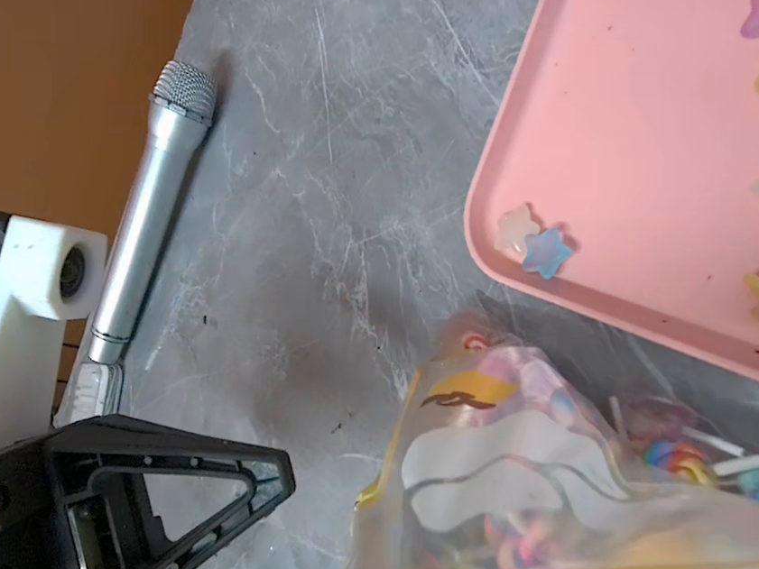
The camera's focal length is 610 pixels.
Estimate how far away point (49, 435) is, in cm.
21.0
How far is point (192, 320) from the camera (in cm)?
45.2
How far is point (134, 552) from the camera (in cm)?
21.5
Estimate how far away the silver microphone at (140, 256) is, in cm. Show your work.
Physical size ≈ 23.2 cm
Edge pixels: (112, 363), (193, 66)
Apparent size = √((193 − 112)² + (363 − 66)²) = 308 px
Depth = focal length × physical size ÷ apparent size = 610 × 23.2 ÷ 308 = 45.9 cm
